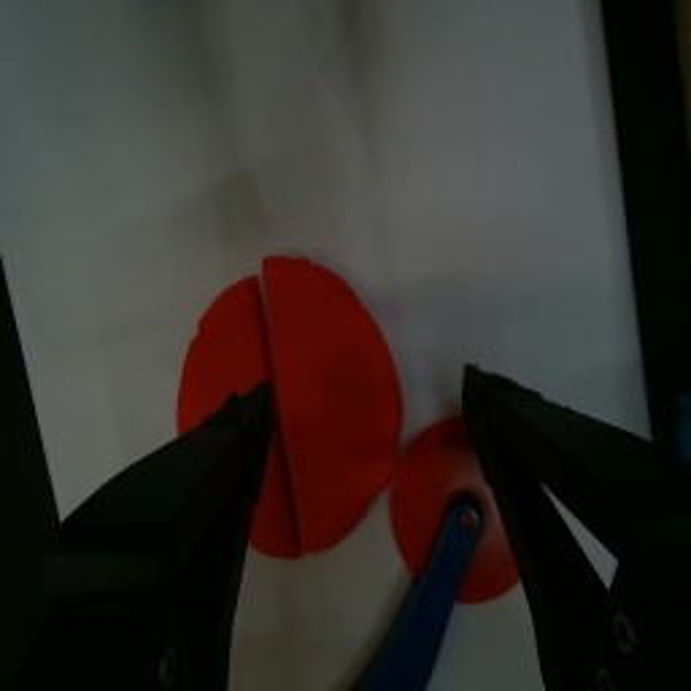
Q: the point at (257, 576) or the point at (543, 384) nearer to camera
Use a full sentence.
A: Comparing how far the point at (257, 576) and the point at (543, 384) are from the camera, the nearer is the point at (543, 384).
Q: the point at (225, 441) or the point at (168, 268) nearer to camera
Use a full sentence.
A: Comparing how far the point at (225, 441) and the point at (168, 268) are from the camera, the nearer is the point at (225, 441).
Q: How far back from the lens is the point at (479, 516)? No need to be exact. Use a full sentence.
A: In camera coordinates, the point at (479, 516) has a depth of 166 mm.
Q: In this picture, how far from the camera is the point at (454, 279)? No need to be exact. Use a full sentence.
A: The range from the camera to the point at (454, 279) is 170 mm.
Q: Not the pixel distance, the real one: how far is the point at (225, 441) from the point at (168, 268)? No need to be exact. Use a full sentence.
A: The Euclidean distance from the point at (225, 441) to the point at (168, 268) measures 110 mm.
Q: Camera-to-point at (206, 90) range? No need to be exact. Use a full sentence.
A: Measured from the camera, the point at (206, 90) is 181 mm away.
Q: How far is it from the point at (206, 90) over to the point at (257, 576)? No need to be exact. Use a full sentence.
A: The segment joining the point at (206, 90) and the point at (257, 576) has a length of 163 mm.
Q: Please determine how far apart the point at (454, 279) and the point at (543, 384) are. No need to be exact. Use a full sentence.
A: The Euclidean distance from the point at (454, 279) to the point at (543, 384) measures 47 mm.
